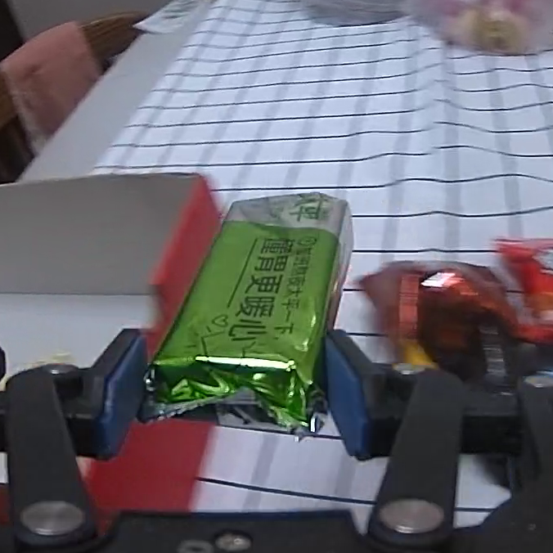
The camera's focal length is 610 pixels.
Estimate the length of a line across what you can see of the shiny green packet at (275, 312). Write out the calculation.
Real size: about 3.5 cm
Edge pixels: (187, 296), (330, 322)
Size in pixels = sqrt((330 - 187)^2 + (322 - 296)^2) = 145 px
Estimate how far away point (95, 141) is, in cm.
68.7
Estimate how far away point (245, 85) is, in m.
0.696
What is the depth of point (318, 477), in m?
0.306
